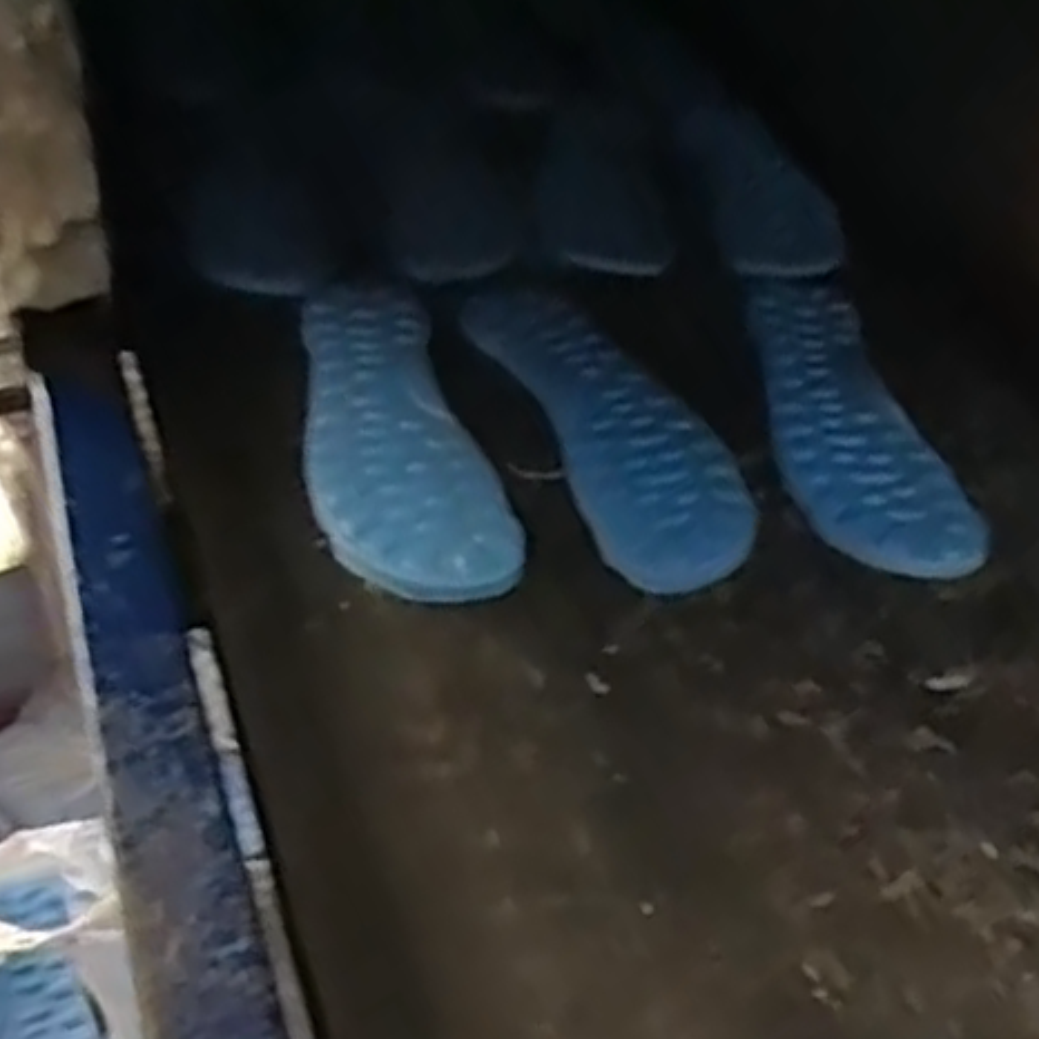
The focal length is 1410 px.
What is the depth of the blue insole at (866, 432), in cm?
73.6
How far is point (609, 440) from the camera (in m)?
0.698
